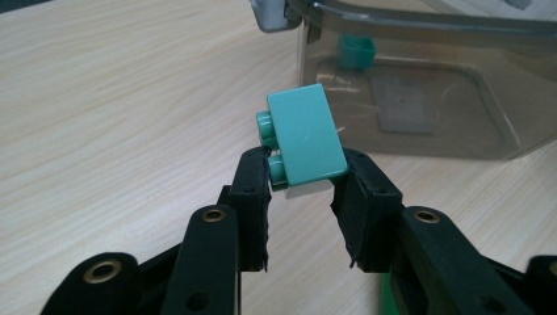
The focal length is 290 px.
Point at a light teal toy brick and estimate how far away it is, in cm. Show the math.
Position in the image: (305, 142)
Opposite edges: (287, 90), (312, 182)
Size in pixels = √((312 − 287)² + (182 − 90)²) = 95 px
Actual size ≈ 3.2 cm
Distance = focal length × actual size / size in pixels = 290 × 3.2 / 95 = 9.8 cm
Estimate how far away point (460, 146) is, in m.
0.234
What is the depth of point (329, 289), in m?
0.182
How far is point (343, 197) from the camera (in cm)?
9.4
